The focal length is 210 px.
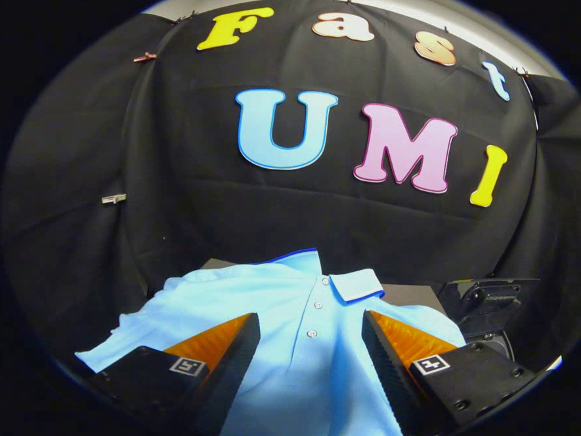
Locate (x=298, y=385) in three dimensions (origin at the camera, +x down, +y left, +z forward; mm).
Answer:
(150, -1, 118)

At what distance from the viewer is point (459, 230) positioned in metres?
0.717

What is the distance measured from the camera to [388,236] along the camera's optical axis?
0.757 m

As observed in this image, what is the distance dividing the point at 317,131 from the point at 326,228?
0.387m

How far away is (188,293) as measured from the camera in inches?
8.25

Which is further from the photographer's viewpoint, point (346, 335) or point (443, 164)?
point (443, 164)

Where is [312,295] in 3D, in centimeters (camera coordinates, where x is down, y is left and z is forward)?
(9.8, -2.3, 22.2)

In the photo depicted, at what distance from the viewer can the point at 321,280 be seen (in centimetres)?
24.6

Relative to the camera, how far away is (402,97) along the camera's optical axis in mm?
561

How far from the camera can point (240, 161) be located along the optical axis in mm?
692

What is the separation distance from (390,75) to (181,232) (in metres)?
1.055

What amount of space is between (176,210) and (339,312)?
2.546ft

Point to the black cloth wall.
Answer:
[163, 178]

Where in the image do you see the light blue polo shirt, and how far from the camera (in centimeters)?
(281, 309), 20.3 centimeters

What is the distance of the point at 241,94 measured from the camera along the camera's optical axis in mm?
602

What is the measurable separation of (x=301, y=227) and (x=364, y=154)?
1.203ft

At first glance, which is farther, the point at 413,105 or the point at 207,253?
the point at 207,253

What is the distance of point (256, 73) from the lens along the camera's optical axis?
1.869 ft

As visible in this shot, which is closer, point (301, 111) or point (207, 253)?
point (301, 111)
